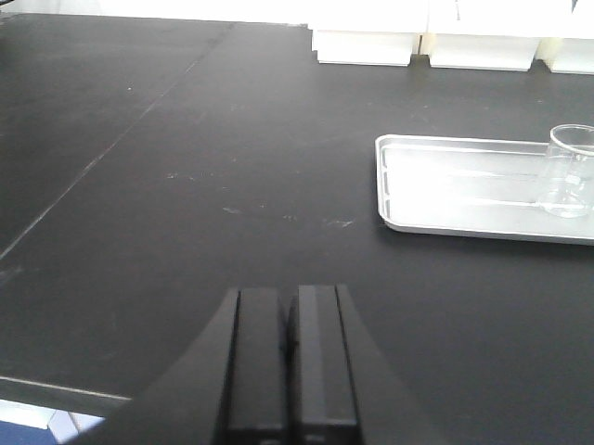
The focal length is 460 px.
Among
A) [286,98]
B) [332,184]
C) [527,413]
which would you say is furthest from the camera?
[286,98]

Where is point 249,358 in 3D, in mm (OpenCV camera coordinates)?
(-7, 30, 88)

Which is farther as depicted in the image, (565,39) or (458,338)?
(565,39)

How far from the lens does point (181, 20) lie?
33.34 inches

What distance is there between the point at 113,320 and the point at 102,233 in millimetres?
90

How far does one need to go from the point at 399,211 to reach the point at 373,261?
0.063 m

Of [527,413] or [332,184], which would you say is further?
[332,184]

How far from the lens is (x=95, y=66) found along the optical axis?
0.656 meters

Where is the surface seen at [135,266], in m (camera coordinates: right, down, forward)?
(-0.104, 0.044, 0.321)

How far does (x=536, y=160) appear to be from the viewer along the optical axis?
0.422 metres

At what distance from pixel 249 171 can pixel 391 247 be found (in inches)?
6.03

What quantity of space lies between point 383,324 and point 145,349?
142 mm

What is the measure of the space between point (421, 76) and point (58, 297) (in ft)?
1.653

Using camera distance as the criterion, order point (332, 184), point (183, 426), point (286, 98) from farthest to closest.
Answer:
point (286, 98) → point (332, 184) → point (183, 426)

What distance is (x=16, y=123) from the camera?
0.506m

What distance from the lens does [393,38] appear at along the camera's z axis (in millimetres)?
610

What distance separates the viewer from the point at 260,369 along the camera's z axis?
86mm

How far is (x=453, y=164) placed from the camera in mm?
418

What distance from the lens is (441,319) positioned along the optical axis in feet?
0.920

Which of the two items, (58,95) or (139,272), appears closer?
(139,272)

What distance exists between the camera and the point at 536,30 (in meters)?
0.564

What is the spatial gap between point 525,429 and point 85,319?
25.1 centimetres

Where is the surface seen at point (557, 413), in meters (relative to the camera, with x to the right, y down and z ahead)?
(0.138, 0.106, 0.232)
